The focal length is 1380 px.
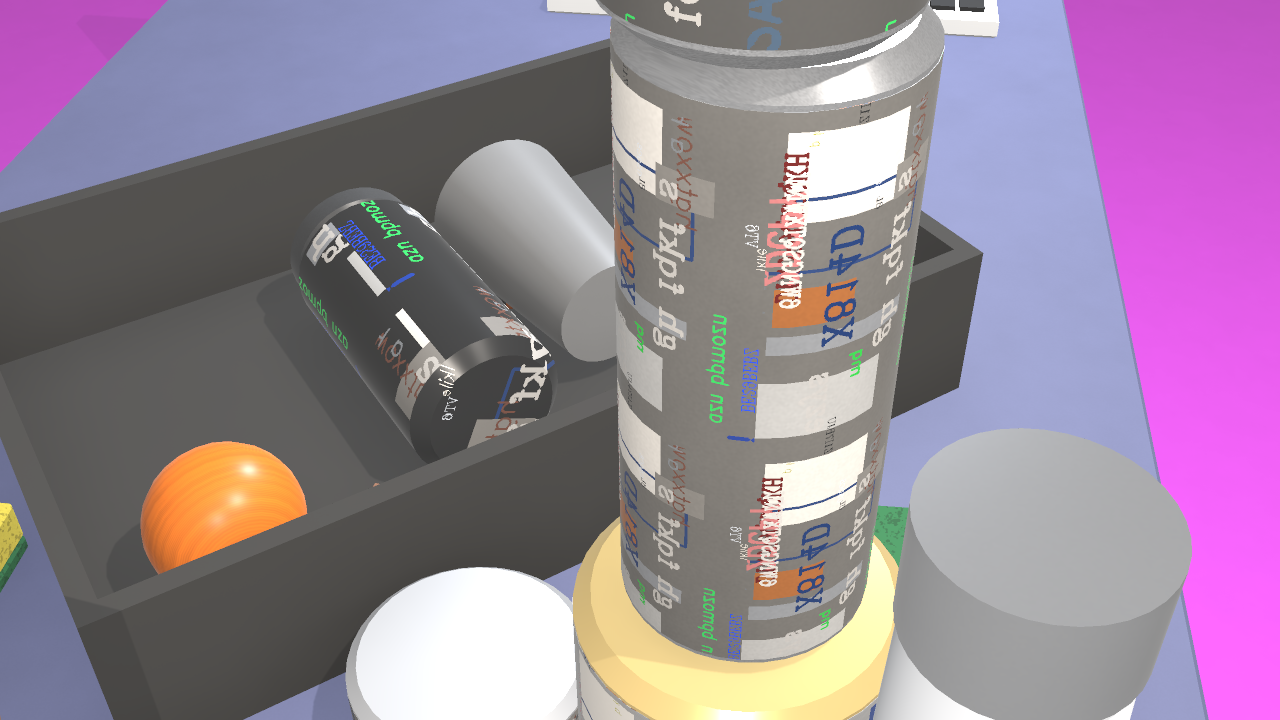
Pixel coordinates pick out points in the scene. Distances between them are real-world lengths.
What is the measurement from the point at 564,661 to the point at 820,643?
20.2 centimetres

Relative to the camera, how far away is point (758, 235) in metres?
0.21

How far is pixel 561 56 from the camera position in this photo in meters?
0.73

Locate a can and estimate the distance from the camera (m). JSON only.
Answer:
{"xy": [761, 330], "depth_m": 0.225}

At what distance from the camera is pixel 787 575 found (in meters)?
0.26

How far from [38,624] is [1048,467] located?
1.545 ft

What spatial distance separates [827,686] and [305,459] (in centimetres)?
36.5

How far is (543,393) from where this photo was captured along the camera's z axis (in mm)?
575

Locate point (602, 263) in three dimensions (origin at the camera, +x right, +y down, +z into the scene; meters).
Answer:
(-0.016, -0.042, 0.597)

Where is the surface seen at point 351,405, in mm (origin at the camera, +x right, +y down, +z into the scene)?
(-130, 21, 622)

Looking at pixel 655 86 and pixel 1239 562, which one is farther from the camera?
pixel 1239 562

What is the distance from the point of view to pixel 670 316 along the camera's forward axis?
231mm

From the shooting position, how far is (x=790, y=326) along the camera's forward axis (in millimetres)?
225

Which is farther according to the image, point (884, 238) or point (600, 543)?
point (600, 543)

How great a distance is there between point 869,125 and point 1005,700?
0.299 ft

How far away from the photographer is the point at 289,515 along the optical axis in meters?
0.51

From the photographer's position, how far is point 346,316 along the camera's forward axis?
59.2 cm

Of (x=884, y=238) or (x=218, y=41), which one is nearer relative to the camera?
(x=884, y=238)

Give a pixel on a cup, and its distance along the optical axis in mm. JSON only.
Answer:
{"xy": [535, 243], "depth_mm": 613}
